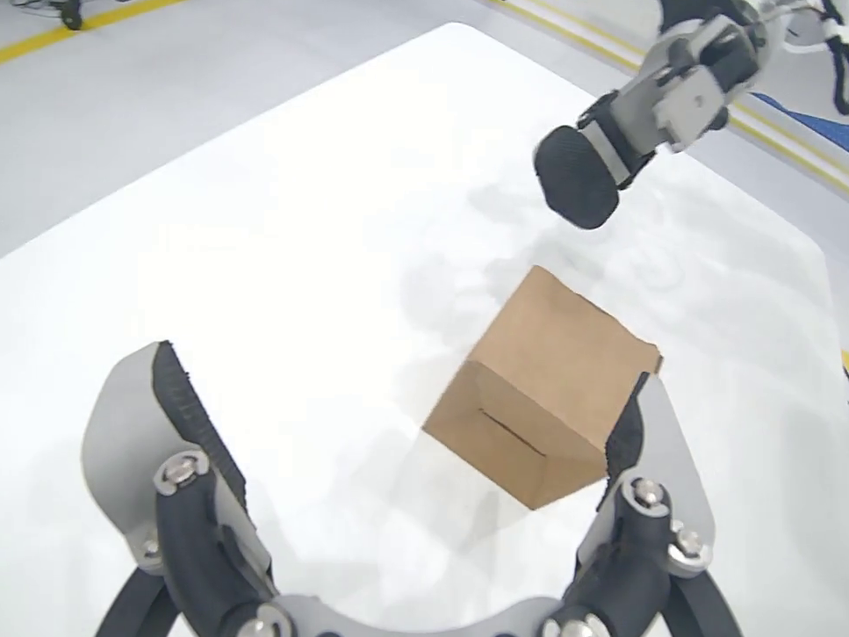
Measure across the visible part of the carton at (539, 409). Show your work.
Actual size ≈ 11.0 cm
Opposite edges: (491, 480), (606, 313)
Size in the image = √((606 - 491)² + (480 - 313)²) = 203 px
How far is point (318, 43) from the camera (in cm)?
166.9
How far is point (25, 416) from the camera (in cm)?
19.2
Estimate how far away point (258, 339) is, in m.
0.247
